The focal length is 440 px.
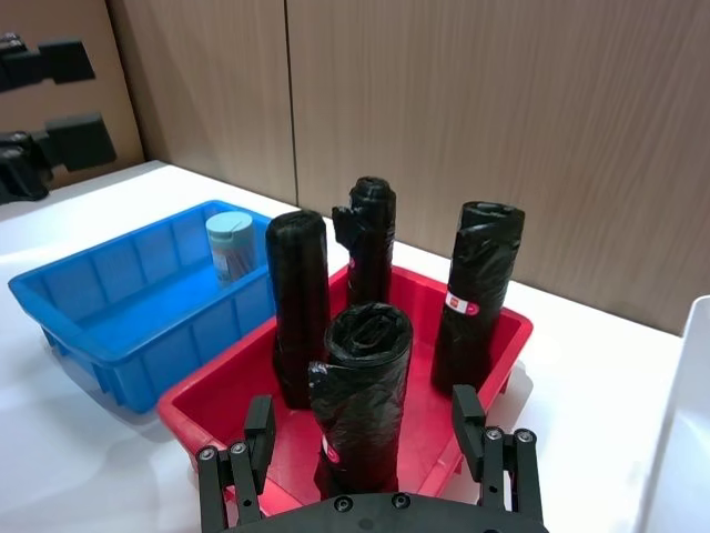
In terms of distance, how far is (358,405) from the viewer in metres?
0.195

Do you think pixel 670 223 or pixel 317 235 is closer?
pixel 317 235

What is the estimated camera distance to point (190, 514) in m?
0.290

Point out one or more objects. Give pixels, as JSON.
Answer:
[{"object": "blue box", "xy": [100, 333]}]

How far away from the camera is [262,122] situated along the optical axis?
2.170ft

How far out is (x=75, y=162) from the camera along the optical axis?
163 mm

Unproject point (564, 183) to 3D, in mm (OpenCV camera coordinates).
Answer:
(219, -87, 451)

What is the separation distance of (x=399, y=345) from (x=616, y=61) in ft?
1.160

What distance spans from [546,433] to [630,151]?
10.60 inches

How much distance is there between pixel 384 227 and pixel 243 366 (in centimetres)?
15.6

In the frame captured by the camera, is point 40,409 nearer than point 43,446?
No

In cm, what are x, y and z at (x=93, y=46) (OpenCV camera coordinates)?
(-43.8, -37.4, 73.1)

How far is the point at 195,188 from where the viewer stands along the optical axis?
2.485 ft

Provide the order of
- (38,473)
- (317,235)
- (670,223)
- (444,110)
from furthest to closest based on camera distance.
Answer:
(444,110), (670,223), (38,473), (317,235)

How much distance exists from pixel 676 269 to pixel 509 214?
241 mm

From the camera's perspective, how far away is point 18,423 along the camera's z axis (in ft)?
1.138

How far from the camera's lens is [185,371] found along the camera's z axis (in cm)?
37.6

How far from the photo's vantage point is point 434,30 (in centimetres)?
45.9
